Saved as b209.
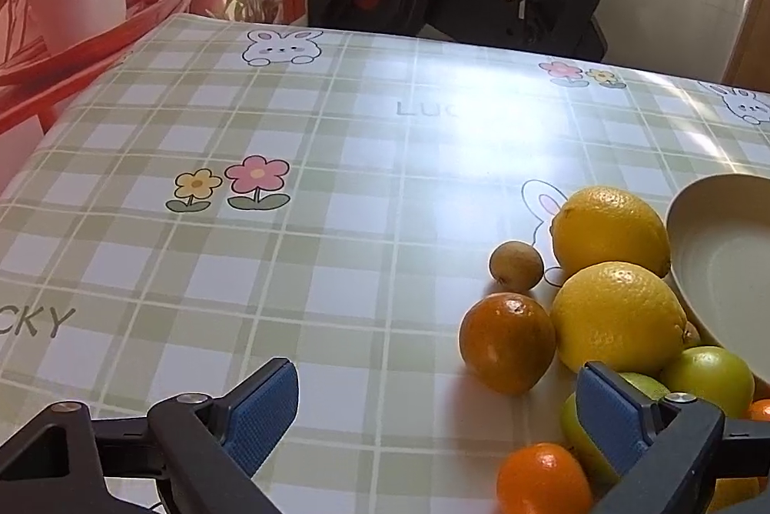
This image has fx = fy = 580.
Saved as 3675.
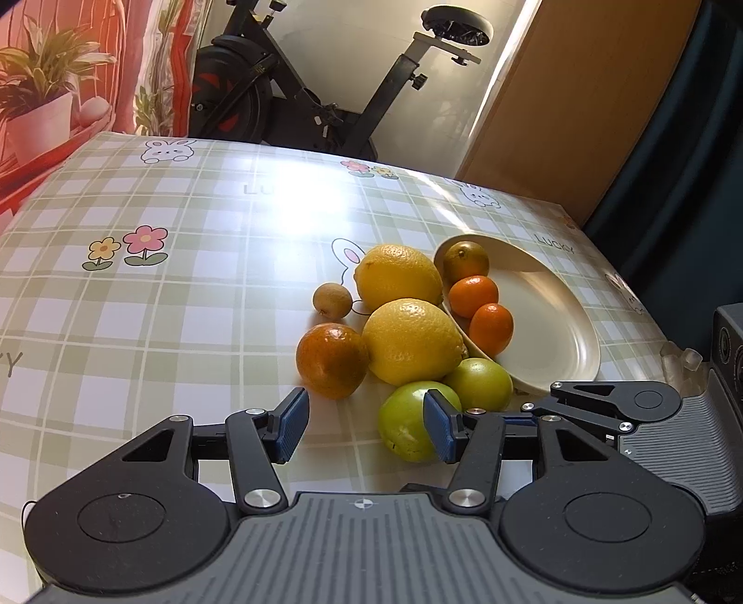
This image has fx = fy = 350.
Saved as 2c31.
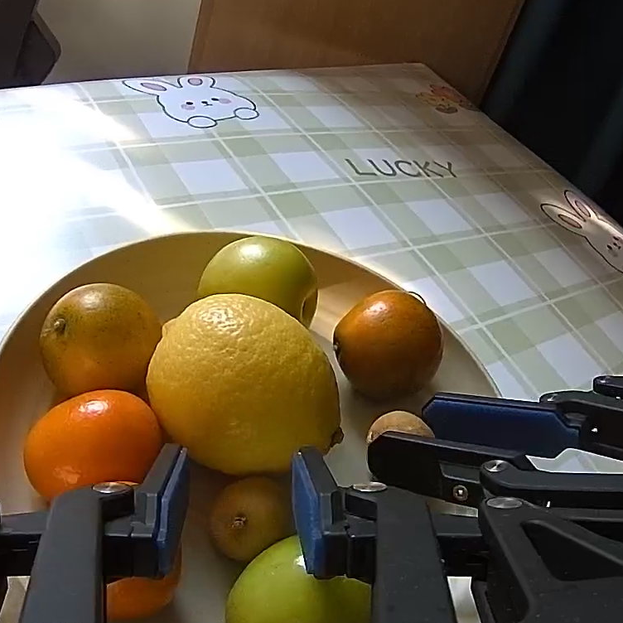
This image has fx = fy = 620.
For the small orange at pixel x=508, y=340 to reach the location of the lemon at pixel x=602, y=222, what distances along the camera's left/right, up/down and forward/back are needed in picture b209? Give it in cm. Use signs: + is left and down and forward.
(-5.1, -4.9, 4.1)

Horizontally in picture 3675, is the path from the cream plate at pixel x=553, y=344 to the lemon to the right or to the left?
left

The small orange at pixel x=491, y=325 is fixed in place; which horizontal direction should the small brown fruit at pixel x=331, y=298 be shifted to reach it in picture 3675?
right

